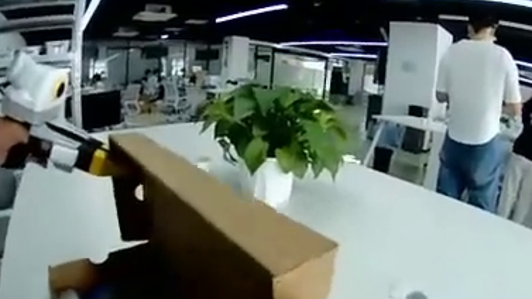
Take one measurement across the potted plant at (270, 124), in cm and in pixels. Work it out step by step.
Real size: about 24.7 cm
Endpoints: (240, 87), (308, 170)
Size in pixels = sqrt((308 - 240)^2 + (170 - 87)^2) = 107 px
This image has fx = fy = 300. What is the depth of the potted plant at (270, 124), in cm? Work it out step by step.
Distance from the camera = focal length * real size / size in pixels = 300 * 24.7 / 107 = 69.3 cm
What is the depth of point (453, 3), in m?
3.504
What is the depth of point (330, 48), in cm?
602.0
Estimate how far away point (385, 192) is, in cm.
89.4
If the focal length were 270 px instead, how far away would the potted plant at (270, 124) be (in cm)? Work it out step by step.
Distance from the camera = focal length * real size / size in pixels = 270 * 24.7 / 107 = 62.3 cm
